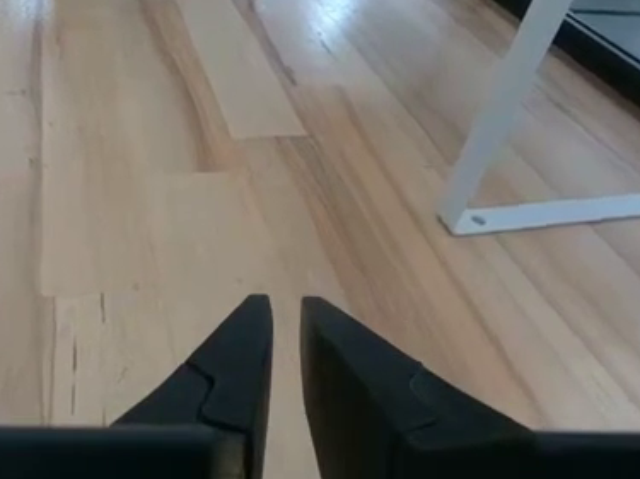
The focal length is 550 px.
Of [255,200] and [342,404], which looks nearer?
[342,404]

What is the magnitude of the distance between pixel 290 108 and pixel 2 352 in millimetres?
202

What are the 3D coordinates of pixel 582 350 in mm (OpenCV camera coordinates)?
(100, 42, 229)

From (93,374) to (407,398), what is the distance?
0.133 m

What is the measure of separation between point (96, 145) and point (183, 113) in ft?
0.174

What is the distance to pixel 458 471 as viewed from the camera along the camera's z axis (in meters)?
0.050

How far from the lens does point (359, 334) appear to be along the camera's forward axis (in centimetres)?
8.7

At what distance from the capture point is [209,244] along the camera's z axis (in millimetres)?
222

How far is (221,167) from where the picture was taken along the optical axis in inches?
10.19

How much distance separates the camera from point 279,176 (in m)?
0.264

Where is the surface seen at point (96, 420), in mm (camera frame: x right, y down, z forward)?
(-67, 55, 160)

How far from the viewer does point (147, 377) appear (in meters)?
0.174

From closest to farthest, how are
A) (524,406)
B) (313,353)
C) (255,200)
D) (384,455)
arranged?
(384,455)
(313,353)
(524,406)
(255,200)

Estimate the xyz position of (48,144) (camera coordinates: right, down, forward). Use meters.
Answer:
(-0.127, -0.045, 0.244)

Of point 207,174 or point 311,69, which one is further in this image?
point 311,69

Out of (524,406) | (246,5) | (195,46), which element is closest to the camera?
(524,406)

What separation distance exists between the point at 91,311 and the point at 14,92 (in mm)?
151

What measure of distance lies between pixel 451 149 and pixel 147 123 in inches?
6.51

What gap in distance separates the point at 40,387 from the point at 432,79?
30.8 centimetres

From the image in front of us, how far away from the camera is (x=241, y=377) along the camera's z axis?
7.1cm

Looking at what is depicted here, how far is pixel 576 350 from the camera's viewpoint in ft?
0.749

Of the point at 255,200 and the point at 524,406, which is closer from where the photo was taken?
the point at 524,406

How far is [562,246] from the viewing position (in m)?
0.274
